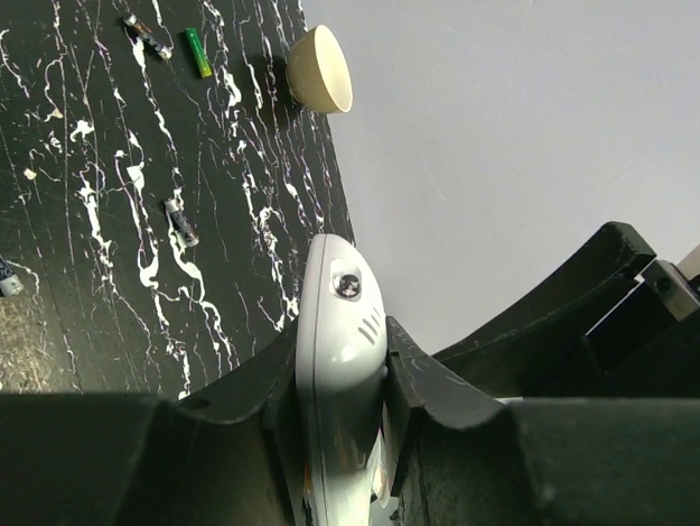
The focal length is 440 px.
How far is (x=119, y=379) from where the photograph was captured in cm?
29.3

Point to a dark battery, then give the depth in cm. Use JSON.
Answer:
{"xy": [180, 220], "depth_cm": 36.0}

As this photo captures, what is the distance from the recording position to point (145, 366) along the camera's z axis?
0.31 meters

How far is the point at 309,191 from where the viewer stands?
2.004 ft

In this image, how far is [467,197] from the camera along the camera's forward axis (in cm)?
73.2

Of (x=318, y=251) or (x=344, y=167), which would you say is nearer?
(x=318, y=251)

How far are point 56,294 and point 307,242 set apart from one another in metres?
0.34

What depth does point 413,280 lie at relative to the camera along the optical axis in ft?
2.60

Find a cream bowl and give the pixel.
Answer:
(320, 70)

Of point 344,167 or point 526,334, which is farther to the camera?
point 344,167

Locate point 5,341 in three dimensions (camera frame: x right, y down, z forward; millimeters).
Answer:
(-187, 43, 234)

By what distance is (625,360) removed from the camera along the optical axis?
0.564ft

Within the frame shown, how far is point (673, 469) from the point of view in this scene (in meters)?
0.03

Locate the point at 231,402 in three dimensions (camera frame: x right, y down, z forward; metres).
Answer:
(-0.021, 0.024, 0.075)

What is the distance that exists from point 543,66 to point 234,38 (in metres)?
0.46

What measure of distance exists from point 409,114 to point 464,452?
0.75 metres

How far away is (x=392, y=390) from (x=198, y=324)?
1.005ft

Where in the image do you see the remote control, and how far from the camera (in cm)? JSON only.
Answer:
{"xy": [334, 313], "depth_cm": 10.0}

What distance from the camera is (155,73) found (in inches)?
14.56

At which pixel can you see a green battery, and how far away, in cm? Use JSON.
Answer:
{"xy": [196, 52], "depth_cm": 41.4}

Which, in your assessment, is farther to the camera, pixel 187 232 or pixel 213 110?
pixel 213 110
